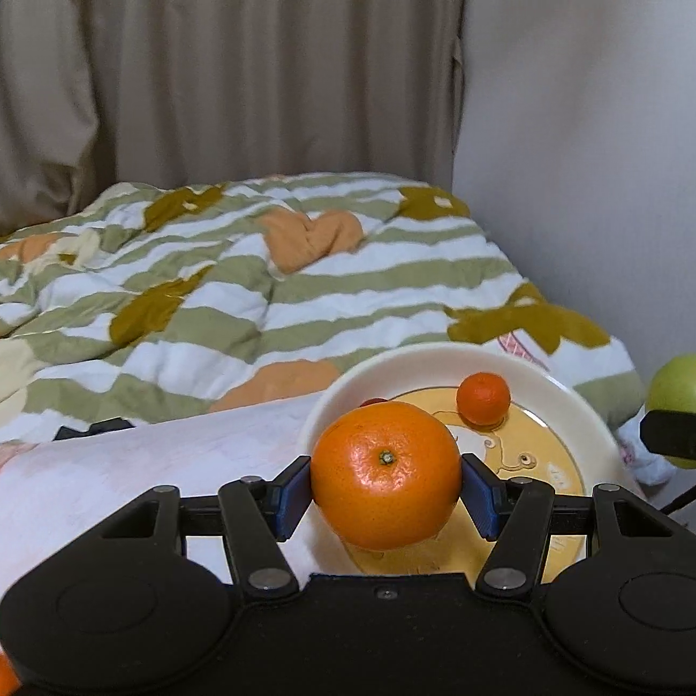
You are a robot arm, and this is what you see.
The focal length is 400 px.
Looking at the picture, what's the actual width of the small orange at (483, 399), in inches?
1.4 in

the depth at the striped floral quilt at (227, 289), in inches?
23.2 in

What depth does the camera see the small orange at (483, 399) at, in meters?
0.253 m

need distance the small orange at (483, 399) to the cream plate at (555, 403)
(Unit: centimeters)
5.8 cm

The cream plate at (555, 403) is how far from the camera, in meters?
0.264 m

